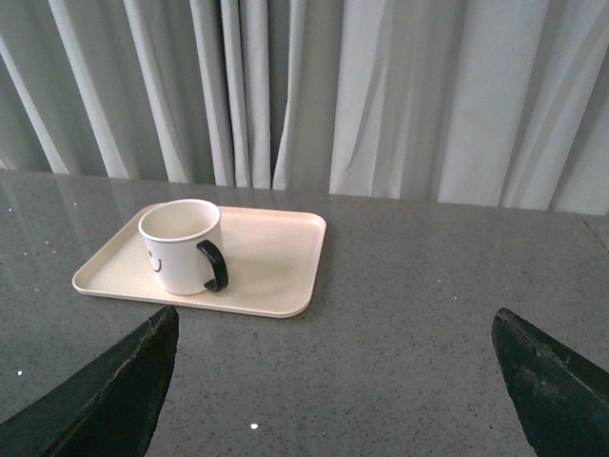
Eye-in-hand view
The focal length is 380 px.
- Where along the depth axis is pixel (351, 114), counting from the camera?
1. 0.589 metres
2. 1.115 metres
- 1. 0.589 metres
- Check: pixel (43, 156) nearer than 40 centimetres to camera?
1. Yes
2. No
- 2. No
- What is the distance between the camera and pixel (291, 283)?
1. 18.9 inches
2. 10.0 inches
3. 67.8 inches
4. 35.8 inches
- 1. 18.9 inches
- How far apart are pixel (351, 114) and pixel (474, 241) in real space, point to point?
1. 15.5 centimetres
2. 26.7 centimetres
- 2. 26.7 centimetres
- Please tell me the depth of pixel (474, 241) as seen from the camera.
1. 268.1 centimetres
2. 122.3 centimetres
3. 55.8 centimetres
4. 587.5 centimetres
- 3. 55.8 centimetres
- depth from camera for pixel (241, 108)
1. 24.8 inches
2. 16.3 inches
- 1. 24.8 inches
